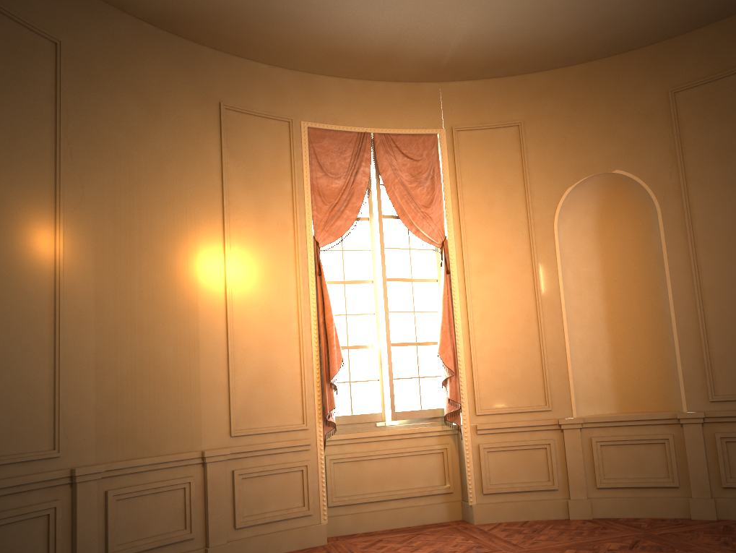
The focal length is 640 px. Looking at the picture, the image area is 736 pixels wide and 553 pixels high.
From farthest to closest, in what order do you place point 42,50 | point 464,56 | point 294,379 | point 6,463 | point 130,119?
point 464,56 → point 294,379 → point 130,119 → point 42,50 → point 6,463

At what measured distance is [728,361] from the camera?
17.2ft

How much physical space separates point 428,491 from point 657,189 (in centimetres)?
348

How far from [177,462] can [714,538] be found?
13.1 feet

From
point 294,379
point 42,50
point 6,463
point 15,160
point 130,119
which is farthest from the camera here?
point 294,379

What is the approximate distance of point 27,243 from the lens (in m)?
4.13

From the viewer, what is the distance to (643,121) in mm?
5891

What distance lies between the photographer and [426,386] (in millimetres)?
6060

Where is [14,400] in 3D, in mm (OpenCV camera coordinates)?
(-2101, 741, 3879)

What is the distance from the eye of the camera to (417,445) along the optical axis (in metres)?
5.97

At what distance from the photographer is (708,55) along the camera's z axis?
563 cm

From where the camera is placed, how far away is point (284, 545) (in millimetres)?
5151

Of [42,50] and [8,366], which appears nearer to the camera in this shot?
[8,366]

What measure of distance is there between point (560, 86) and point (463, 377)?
2988mm

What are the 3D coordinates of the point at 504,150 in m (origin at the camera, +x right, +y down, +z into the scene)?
(1.34, -1.23, 6.29)

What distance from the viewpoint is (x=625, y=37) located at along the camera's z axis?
19.0 ft

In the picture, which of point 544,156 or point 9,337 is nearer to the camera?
point 9,337

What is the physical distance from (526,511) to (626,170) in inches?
128

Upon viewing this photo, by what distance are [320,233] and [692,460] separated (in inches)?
149

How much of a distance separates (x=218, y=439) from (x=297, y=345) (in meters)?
1.04

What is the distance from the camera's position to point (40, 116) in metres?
4.37

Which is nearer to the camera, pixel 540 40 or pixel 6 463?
pixel 6 463

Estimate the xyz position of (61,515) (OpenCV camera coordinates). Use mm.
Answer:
(-1914, 1497, 4036)
